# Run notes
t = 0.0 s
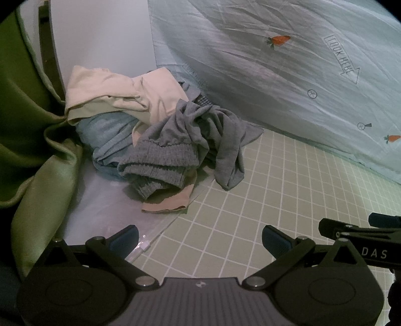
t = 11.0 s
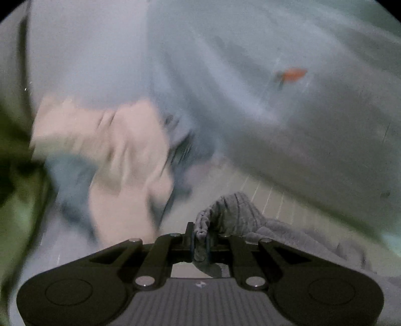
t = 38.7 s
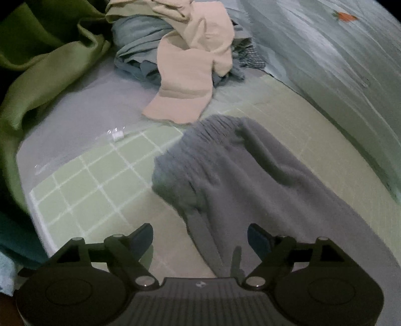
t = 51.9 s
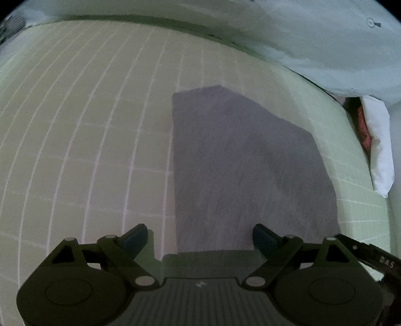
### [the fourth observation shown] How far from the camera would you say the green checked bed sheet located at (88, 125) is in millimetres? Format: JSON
{"estimate_mm": 183}

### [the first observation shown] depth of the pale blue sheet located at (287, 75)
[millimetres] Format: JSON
{"estimate_mm": 427}

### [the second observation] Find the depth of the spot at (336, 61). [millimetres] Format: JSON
{"estimate_mm": 231}

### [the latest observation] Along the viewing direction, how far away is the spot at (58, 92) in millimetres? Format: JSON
{"estimate_mm": 181}

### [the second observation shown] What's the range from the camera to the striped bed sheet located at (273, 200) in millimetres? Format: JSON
{"estimate_mm": 470}

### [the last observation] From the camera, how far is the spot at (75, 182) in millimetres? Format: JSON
{"estimate_mm": 158}

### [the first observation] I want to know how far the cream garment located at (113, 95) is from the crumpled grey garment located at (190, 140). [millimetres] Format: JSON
{"estimate_mm": 189}

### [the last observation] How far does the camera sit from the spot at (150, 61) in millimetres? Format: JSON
{"estimate_mm": 257}

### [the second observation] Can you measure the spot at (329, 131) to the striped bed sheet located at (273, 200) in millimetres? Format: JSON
{"estimate_mm": 231}

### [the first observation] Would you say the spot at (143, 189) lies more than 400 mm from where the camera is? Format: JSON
{"estimate": false}

